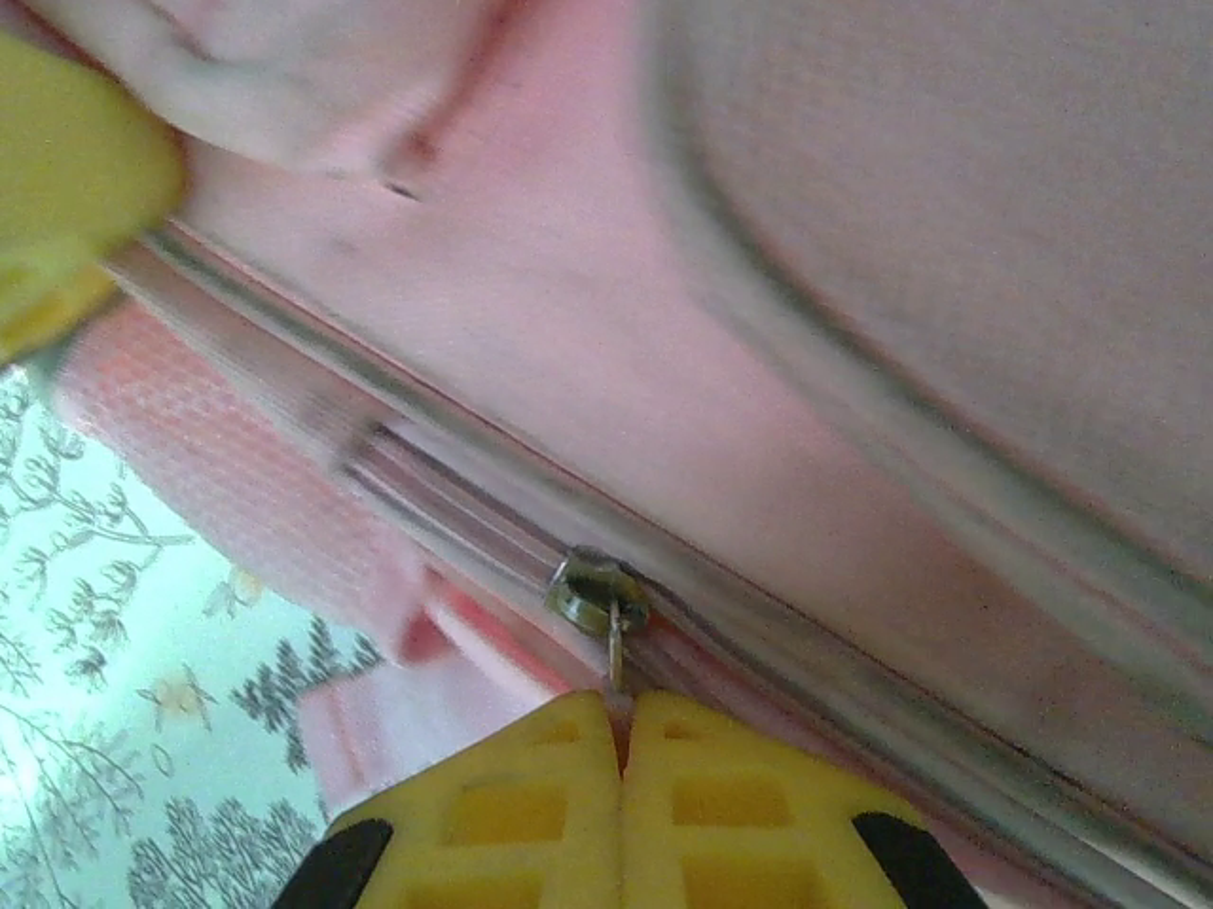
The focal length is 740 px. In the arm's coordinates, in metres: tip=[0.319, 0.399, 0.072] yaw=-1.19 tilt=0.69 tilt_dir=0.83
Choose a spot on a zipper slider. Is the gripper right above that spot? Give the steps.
Zipper slider: at (601, 589)
Where the gripper would land: (714, 680)
Gap right in the picture ~ -0.001 m
Gap up in the picture ~ 0.018 m
Picture right, in the arm's axes = (cos(yaw), sin(yaw)) = (cos(-1.19), sin(-1.19)) = (0.372, -0.928)
Picture up, in the arm's axes = (-sin(yaw), cos(yaw)) = (0.928, 0.372)
Move = gap right * picture right + gap up * picture up = -0.001 * (0.372, -0.928) + 0.018 * (0.928, 0.372) = (0.016, 0.008) m
Goal = tip + move = (0.319, 0.399) + (0.016, 0.008) = (0.335, 0.407) m
Length of the move = sqrt(0.016**2 + 0.008**2) = 0.018 m
Lined up (within 0.02 m)? 0.018 < 0.02, so yes
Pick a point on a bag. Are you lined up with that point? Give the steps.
Bag: at (571, 285)
Where the gripper would land: (714, 680)
Gap right in the picture ~ -0.002 m
Gap up in the picture ~ 0.057 m
Picture right, in the arm's axes = (cos(yaw), sin(yaw)) = (cos(-1.19), sin(-1.19)) = (0.372, -0.928)
Picture up, in the arm's axes = (-sin(yaw), cos(yaw)) = (0.928, 0.372)
Move = gap right * picture right + gap up * picture up = -0.002 * (0.372, -0.928) + 0.057 * (0.928, 0.372) = (0.052, 0.023) m
Goal = tip + move = (0.319, 0.399) + (0.052, 0.023) = (0.371, 0.422) m
Length of the move = sqrt(0.052**2 + 0.023**2) = 0.057 m
Lined up (within 0.02 m)? 0.057 >= 0.02, so no
